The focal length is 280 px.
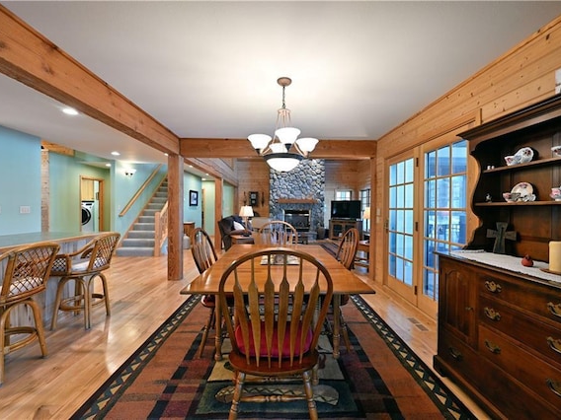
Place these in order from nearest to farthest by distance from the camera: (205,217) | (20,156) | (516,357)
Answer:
1. (516,357)
2. (20,156)
3. (205,217)

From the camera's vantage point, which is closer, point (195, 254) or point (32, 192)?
point (195, 254)

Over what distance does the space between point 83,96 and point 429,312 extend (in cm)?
389

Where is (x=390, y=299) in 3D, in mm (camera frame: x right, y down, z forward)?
(1463, 1185, 3646)

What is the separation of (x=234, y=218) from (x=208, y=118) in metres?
4.30

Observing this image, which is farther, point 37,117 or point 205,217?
point 205,217

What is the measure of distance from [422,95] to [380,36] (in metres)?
1.20

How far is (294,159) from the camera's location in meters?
2.63

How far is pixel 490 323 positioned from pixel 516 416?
43 cm

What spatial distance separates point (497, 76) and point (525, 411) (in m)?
2.21

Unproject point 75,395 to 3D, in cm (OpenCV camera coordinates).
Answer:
(-128, 117, 177)

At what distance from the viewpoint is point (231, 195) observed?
1170cm

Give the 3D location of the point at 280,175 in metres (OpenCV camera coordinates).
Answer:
(0.03, -1.29, 10.51)

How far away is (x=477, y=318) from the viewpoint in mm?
1645

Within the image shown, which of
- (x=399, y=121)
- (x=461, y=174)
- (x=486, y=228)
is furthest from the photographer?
(x=399, y=121)

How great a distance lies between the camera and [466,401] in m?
1.68

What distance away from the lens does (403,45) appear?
188 centimetres

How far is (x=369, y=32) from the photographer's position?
1743 mm

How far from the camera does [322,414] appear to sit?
1.59m

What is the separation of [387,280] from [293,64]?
3318mm

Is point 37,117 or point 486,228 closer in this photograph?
point 486,228

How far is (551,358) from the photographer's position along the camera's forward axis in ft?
3.92

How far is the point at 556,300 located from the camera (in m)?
1.17
